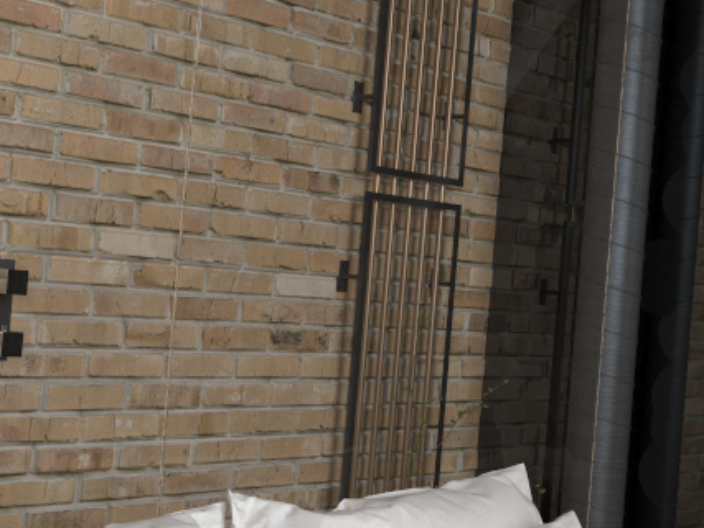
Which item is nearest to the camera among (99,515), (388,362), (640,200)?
(99,515)

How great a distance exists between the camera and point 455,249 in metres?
3.22

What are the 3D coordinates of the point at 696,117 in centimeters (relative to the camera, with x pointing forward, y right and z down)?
(454, 108, -46)

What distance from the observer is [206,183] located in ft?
8.80

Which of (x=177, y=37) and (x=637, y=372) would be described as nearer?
(x=177, y=37)

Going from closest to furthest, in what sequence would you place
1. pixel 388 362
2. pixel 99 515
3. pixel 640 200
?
pixel 99 515 → pixel 388 362 → pixel 640 200

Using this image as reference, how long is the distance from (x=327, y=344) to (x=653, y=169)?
203cm

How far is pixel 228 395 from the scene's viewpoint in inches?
108

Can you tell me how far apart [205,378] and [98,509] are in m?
0.31

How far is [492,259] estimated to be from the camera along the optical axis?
332cm

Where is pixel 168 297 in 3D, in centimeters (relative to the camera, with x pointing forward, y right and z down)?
(263, -33, 6)

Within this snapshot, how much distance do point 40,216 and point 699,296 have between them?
8.58 feet

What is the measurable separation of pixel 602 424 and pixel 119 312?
224cm

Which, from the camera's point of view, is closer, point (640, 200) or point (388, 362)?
point (388, 362)

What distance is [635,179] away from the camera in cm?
444

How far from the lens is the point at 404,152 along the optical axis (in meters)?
3.08

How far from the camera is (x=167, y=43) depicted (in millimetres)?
2596

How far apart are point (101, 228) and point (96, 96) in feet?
0.73

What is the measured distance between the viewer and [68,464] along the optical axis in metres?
2.49

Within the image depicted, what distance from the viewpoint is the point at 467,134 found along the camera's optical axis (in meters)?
3.23

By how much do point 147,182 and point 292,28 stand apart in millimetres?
460

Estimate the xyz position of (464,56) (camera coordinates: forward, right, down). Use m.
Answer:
(3.21, 0.25, -0.46)
